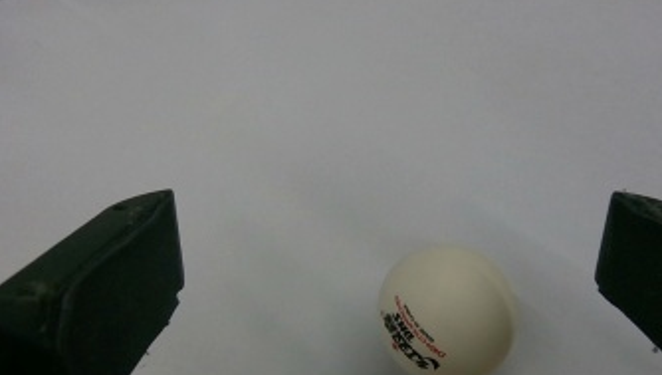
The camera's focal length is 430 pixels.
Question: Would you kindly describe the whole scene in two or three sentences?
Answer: The view looks onto a plain, pale greyish surface with soft shadows. An off-white ball with black and red printing sits near the bottom, right of the centre. Dark gripper fingers reach in from the left and right edges.

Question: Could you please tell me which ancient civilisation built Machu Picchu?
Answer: The Inca

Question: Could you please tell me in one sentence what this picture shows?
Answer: A pale ball with printed markings rests on a plain light surface between two dark gripper fingers.

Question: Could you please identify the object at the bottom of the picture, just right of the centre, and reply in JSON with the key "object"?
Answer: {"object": "ball"}

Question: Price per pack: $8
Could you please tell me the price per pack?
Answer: $8 per pack

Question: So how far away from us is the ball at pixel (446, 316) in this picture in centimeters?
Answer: 10.7 centimeters

